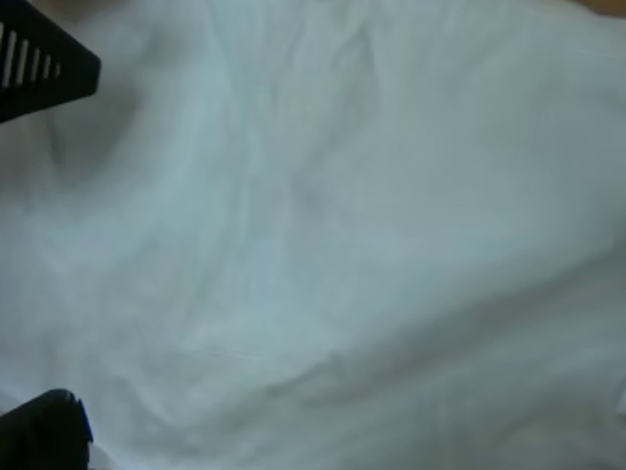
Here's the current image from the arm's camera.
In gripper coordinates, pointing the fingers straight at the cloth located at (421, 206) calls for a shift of 20 mm right and 27 mm down.
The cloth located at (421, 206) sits 146 mm from the gripper's fingertips.
